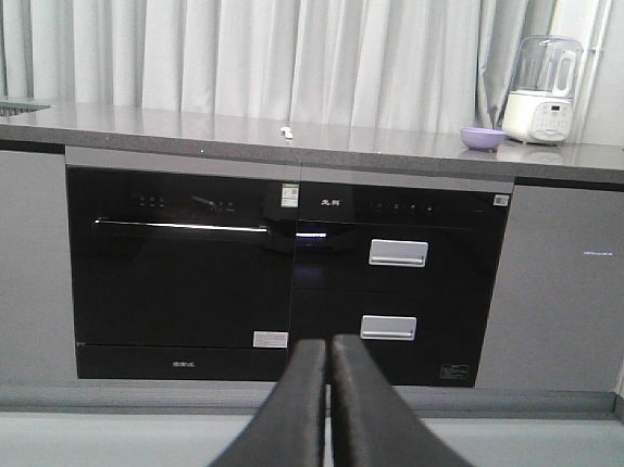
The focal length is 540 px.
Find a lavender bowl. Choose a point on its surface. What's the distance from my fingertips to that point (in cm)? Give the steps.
Where the fingertips would meet: pixel (325, 371), depth ≈ 12.0 cm
Lavender bowl: pixel (478, 138), depth ≈ 156.4 cm
Forward = object depth − fingertip depth = 156.4 − 12.0 = 144.4 cm
Right of the fingertips ≈ 44.6 cm
Down from the fingertips ≈ -31.7 cm
Total distance = √(forward² + right² + down²) = √(144.4² + 44.6² + (-31.7)²) = 154.4 cm
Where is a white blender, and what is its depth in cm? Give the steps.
Pixel: (538, 114)
Edges: (511, 84), (573, 94)
Size in the image = √((573 − 511)² + (94 − 84)²) = 63 px
Physical size ≈ 23.4 cm
Distance = focal length × physical size / size in the image = 540 × 23.4 / 63 = 200.6 cm
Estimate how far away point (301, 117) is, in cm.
197.6
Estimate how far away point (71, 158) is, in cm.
133.3
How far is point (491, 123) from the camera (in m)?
2.065
